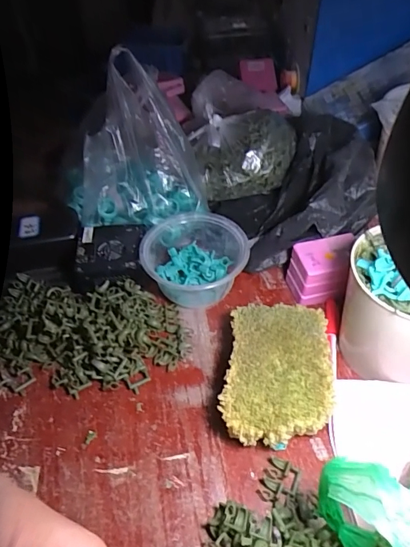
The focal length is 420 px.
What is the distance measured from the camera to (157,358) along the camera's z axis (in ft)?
1.43

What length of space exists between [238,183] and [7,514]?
0.42 m

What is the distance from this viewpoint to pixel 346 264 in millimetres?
446

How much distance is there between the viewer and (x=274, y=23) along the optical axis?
93.9cm

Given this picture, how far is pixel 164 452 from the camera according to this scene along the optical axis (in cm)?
37.4

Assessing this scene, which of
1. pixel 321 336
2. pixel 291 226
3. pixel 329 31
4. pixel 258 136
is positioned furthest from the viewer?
pixel 329 31

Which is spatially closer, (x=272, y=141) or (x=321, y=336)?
(x=321, y=336)

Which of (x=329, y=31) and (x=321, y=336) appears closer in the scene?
(x=321, y=336)

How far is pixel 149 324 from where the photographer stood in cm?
44.1

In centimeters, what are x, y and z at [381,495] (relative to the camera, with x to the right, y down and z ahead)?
(9.6, 12.2, 23.3)

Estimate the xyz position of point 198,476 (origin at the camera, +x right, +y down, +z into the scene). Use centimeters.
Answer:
(-0.6, 17.2, 35.9)

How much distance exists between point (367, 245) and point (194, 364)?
0.20m

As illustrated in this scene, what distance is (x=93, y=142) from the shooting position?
471 mm

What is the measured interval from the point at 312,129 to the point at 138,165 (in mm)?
236

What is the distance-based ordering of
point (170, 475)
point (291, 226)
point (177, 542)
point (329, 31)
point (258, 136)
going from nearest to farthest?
point (177, 542)
point (170, 475)
point (291, 226)
point (258, 136)
point (329, 31)

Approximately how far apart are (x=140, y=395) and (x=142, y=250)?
5.84 inches

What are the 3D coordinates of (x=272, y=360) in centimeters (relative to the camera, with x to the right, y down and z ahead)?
(6.1, 7.9, 38.5)

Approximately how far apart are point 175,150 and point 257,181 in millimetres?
112

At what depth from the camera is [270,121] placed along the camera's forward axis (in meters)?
0.55

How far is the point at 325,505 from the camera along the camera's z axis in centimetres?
30.3

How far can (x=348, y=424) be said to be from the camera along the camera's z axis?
0.38 meters

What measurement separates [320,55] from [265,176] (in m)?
0.39

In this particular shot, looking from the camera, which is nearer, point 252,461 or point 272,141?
point 252,461
